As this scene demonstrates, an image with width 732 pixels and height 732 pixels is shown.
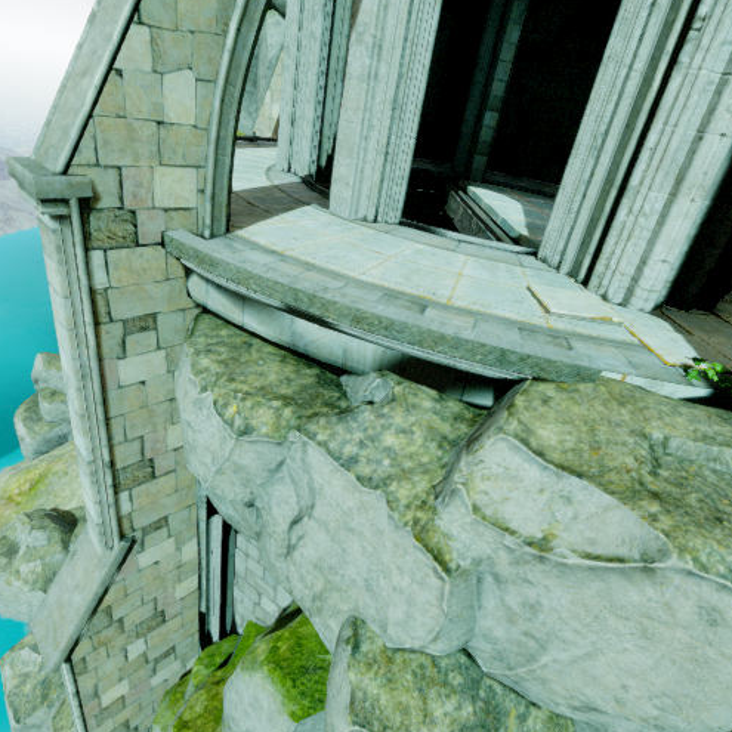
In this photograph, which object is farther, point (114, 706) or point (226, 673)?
point (114, 706)

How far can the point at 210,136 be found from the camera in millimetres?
4853

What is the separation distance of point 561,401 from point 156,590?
7095 millimetres

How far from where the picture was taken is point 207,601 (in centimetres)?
850

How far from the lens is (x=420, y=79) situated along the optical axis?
6365mm

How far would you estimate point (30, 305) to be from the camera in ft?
119

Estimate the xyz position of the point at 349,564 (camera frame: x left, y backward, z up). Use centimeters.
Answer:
(13, -381, -156)

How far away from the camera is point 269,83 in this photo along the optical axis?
1426cm

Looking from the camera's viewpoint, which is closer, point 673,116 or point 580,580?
point 580,580

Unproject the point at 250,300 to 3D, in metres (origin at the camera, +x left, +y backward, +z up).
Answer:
(1.21, -4.93, 0.69)

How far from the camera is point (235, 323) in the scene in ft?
17.0

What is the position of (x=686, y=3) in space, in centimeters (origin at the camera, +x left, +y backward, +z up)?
(-320, -458, 362)

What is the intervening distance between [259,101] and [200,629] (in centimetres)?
1495

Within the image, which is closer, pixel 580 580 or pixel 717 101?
pixel 580 580

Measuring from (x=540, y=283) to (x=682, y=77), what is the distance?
244 cm

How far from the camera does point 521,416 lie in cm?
344

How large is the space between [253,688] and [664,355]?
19.6 ft

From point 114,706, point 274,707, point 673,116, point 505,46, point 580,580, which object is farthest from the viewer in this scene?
point 505,46

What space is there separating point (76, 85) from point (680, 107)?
5.90 m

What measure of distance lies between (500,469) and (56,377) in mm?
23229

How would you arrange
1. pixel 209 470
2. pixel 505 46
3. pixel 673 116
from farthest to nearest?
pixel 505 46 → pixel 673 116 → pixel 209 470

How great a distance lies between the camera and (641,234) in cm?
520

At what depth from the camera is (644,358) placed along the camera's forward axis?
4.32 metres
